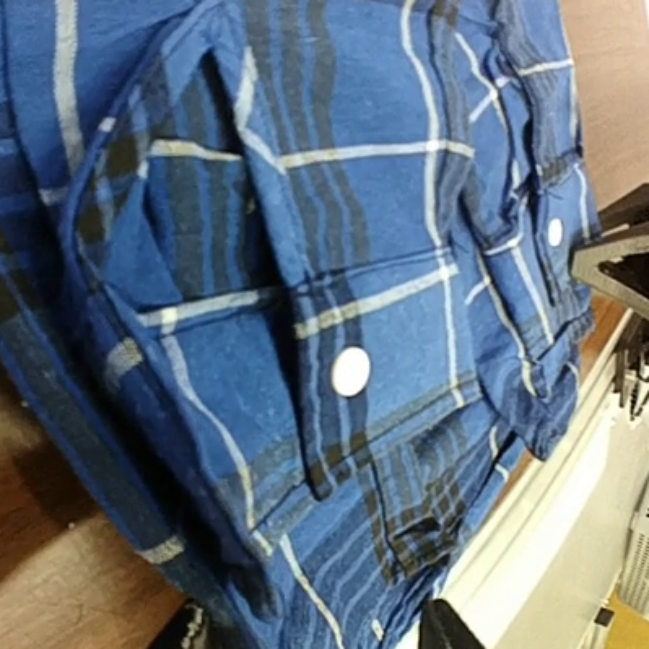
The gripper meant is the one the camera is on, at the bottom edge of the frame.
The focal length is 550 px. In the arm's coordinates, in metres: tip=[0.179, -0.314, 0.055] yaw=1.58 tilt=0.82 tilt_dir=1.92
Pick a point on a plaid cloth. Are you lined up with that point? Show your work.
Plaid cloth: at (205, 163)
Spot straight below the gripper: (206, 551)
Gap right in the picture ≈ 0.004 m
Gap up in the picture ≈ 0.086 m
Picture right, in the arm's axes = (cos(yaw), sin(yaw)) = (cos(1.58), sin(1.58)) = (-0.009, 1.000)
Picture up, in the arm's axes = (-sin(yaw), cos(yaw)) = (-1.000, -0.009)
Move = gap right · picture right + gap up · picture up = 0.004 · (-0.009, 1.000) + 0.086 · (-1.000, -0.009) = (-0.086, 0.003) m
New position = tip + move = (0.179, -0.314) + (-0.086, 0.003) = (0.093, -0.311) m
Distance to move = √((-0.086)² + 0.003²) = 0.086 m
Lined up (within 0.02 m)? 0.086 ≥ 0.02, so no
